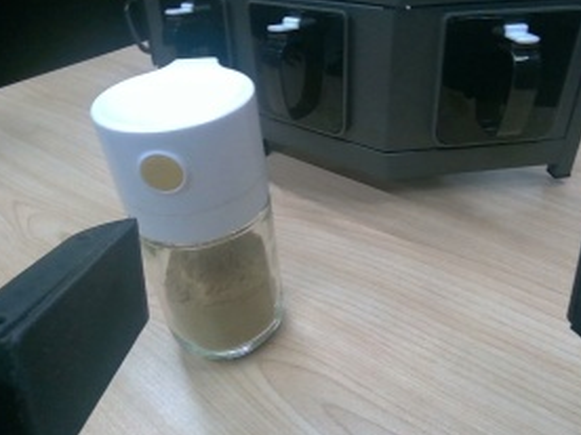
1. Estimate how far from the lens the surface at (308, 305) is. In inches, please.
Roughly 10.1 inches
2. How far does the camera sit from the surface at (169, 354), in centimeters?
Roughly 24.0 centimeters
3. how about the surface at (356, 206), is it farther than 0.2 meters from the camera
Yep
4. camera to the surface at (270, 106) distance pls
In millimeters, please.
Roughly 342 millimeters
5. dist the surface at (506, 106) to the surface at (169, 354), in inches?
Roughly 9.2 inches
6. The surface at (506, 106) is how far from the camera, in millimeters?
Roughly 260 millimeters
